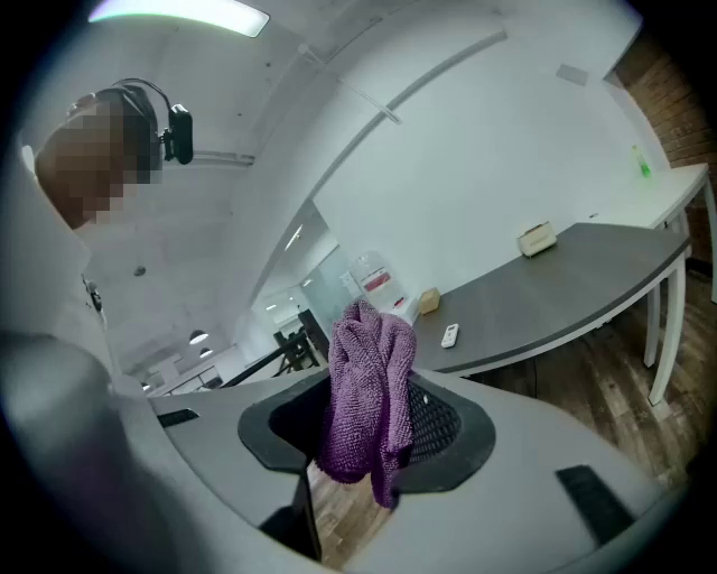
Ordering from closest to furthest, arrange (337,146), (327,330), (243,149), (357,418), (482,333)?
(357,418) → (482,333) → (337,146) → (243,149) → (327,330)

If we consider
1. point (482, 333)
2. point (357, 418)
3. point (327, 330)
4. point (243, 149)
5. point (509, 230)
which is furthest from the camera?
point (327, 330)

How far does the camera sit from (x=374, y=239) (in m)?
1.31

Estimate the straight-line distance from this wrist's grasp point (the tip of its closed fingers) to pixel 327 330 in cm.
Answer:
467.9

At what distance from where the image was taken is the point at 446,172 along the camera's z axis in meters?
0.89

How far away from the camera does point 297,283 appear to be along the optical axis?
4521 mm

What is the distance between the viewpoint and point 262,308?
12.579 feet

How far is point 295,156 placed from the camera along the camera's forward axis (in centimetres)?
141.0

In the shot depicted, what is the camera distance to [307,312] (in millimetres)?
2296

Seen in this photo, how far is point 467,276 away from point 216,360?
671.2cm

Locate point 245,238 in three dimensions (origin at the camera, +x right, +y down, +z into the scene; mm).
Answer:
(-1923, -750, 2381)

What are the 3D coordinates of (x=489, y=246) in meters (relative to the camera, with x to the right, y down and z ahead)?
(0.780, -0.238, 0.901)

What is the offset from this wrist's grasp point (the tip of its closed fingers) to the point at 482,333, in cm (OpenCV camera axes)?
(40.6, 11.3, 38.3)

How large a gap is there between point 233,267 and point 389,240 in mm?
3497

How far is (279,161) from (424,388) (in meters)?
2.27

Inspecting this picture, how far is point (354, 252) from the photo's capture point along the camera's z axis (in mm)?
1448

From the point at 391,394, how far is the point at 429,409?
0.02 m

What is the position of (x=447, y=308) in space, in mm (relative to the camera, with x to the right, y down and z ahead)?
(465, 137, 879)

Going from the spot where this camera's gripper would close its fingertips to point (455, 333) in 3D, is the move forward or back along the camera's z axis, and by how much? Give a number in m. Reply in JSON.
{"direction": "forward", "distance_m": 0.466}

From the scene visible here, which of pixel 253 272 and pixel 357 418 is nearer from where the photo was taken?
pixel 357 418

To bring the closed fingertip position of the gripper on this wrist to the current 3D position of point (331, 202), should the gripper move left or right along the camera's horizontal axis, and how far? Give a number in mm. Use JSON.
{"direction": "left", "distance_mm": 287}

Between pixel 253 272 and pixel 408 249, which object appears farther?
pixel 253 272

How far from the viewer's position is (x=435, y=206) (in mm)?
1002

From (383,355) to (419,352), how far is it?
64.9 cm

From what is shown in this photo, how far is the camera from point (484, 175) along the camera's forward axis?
0.78 meters

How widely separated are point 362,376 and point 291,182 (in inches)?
77.76

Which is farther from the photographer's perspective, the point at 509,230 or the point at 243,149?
the point at 243,149
